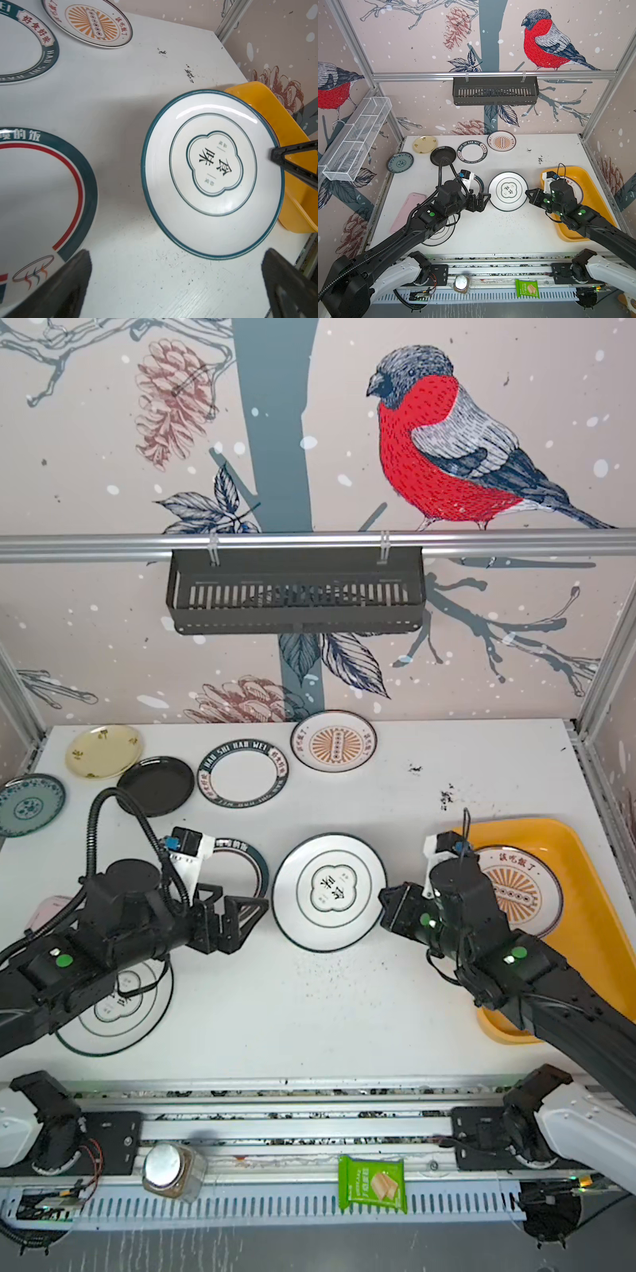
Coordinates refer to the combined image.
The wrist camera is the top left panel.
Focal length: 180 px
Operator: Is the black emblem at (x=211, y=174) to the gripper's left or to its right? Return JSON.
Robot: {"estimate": "right"}
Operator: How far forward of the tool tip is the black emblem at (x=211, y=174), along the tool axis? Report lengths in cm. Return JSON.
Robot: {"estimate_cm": 12.0}
